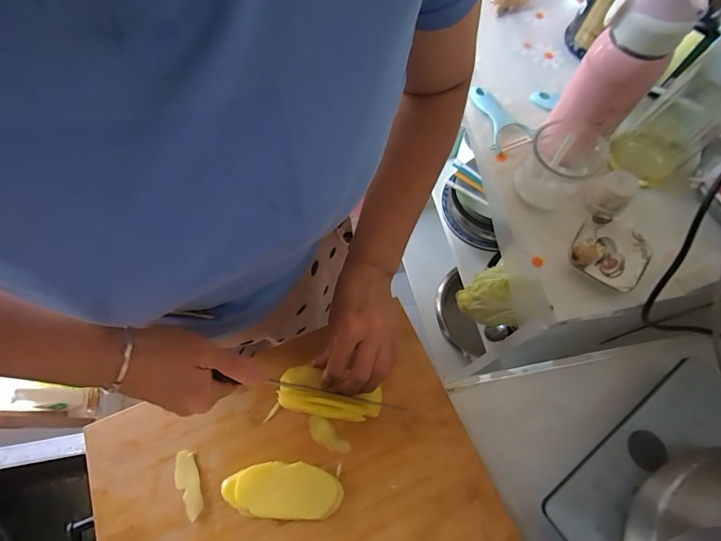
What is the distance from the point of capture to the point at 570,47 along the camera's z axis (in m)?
0.60

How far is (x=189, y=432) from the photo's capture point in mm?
413

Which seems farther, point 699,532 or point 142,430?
point 142,430

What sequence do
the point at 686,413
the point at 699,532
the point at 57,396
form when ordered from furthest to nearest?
the point at 57,396 > the point at 686,413 > the point at 699,532

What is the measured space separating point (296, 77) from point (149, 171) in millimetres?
83

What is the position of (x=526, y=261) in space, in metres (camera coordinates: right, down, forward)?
(0.211, -0.011, 0.465)

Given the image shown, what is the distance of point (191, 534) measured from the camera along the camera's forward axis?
0.38 metres

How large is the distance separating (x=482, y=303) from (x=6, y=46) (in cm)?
56.6

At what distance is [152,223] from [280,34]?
0.11 m

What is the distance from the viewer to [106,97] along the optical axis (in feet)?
0.49

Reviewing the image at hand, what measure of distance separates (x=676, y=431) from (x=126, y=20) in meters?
0.57

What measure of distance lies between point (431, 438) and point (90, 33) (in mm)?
434

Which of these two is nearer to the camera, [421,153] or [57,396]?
[421,153]

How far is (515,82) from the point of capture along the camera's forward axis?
1.854ft

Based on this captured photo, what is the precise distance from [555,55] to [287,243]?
24.48 inches

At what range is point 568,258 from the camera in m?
0.44

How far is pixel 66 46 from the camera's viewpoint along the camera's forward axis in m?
0.14

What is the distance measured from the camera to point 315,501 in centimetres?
37.8

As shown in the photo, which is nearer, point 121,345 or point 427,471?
point 121,345

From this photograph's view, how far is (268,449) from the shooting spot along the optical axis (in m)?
0.41

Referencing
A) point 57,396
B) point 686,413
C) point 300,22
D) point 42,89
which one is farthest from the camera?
point 57,396

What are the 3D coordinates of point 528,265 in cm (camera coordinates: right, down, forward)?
(21.3, -0.6, 46.5)

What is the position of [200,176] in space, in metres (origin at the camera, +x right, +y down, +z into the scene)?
(-0.079, -0.047, 0.181)
